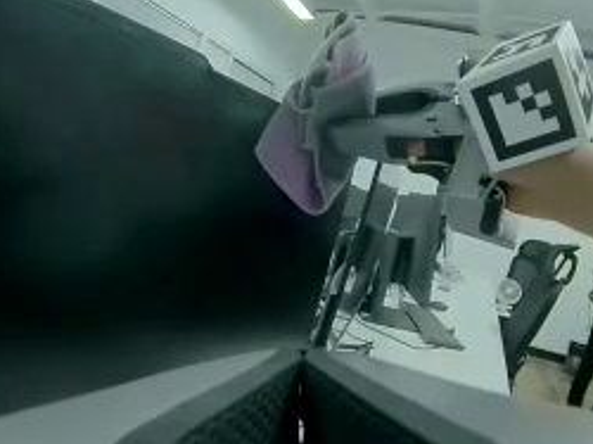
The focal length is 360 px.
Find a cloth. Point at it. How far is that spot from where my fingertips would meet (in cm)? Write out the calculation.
Where the fingertips would meet: at (319, 339), depth ≈ 11.0 cm
Cloth: at (311, 131), depth ≈ 29.5 cm
Ahead = object depth - fingertip depth = 29.5 - 11.0 = 18.5 cm
Right of the fingertips ≈ 0.6 cm
Down from the fingertips ≈ -8.9 cm
Distance = sqrt(ahead^2 + right^2 + down^2) = sqrt(18.5^2 + 0.6^2 + (-8.9)^2) = 20.5 cm
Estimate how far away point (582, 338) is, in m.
2.831
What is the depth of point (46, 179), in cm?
17.4
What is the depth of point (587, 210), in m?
0.203
